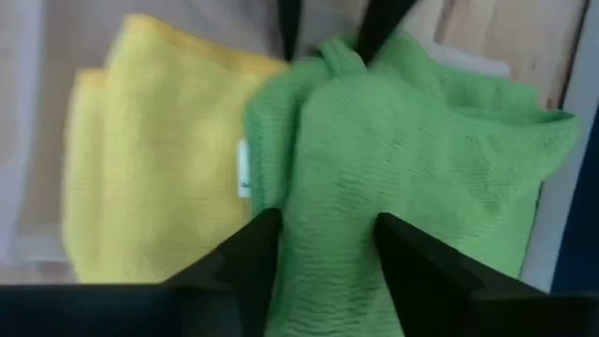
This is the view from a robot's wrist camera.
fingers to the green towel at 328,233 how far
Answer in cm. 1.3
